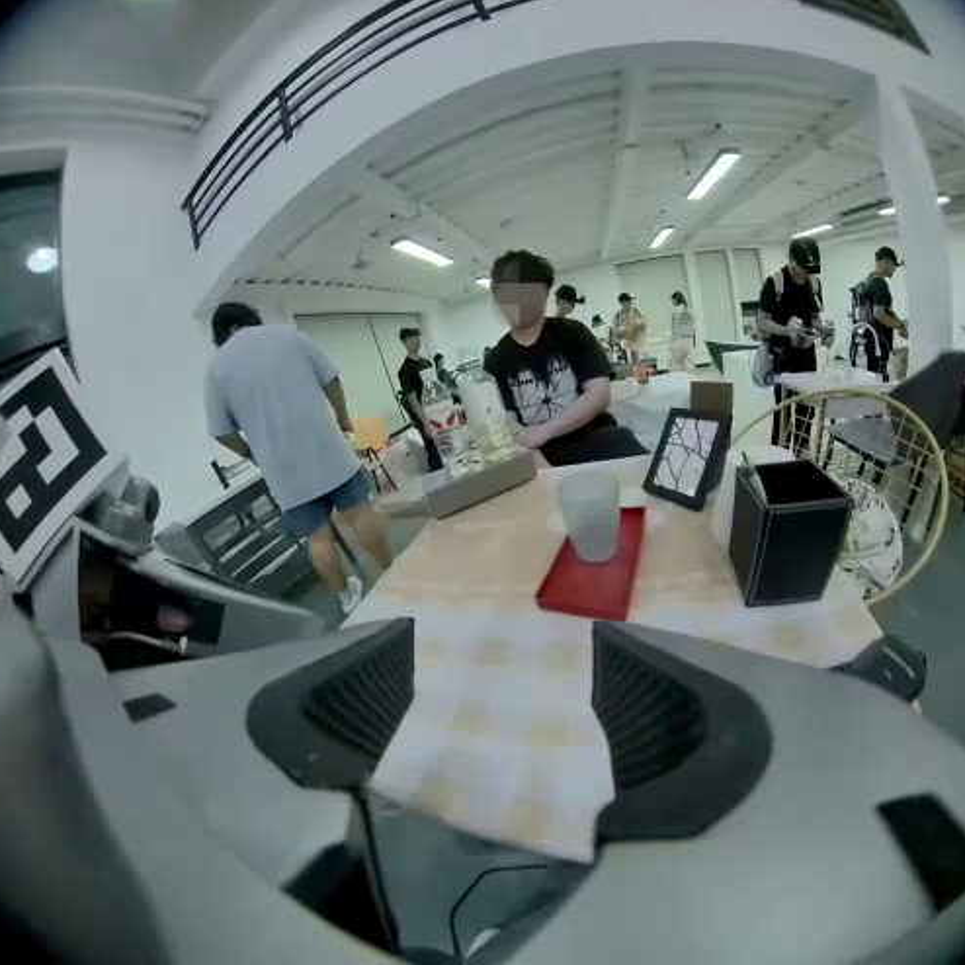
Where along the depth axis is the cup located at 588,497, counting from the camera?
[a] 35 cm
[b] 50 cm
[a] 35 cm
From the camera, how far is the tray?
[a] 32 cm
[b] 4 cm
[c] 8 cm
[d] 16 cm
[a] 32 cm
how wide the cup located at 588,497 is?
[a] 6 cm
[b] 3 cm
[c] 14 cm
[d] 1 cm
[a] 6 cm
